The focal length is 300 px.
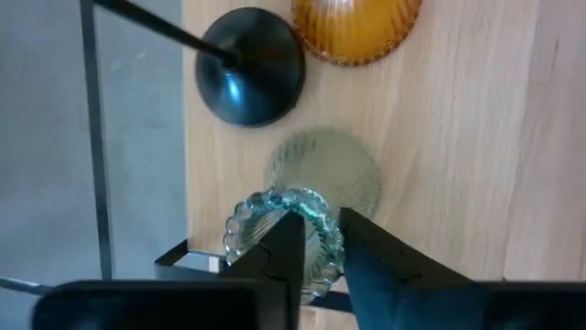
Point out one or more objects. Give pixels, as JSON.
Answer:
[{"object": "pale holder", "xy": [316, 246]}]

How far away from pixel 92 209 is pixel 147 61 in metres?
0.80

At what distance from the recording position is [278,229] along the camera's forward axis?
85mm

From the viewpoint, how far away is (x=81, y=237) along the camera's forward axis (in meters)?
1.53

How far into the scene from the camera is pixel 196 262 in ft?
0.64

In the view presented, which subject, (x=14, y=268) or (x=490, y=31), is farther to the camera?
(x=14, y=268)

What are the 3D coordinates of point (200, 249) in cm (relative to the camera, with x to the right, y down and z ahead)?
(-6.5, 5.6, 20.2)

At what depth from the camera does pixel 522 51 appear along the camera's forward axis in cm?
14.6

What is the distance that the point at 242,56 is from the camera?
5.99 inches

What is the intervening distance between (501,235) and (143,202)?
150.0 cm

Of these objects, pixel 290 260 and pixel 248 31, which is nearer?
pixel 290 260

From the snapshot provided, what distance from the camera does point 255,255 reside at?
0.07 metres

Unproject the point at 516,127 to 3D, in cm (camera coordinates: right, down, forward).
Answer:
(11.4, -2.1, 15.1)

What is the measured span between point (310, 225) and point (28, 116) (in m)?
1.96

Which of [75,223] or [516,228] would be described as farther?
[75,223]

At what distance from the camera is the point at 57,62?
4.587ft

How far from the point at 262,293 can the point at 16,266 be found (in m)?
2.35

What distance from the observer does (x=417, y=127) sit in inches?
6.38
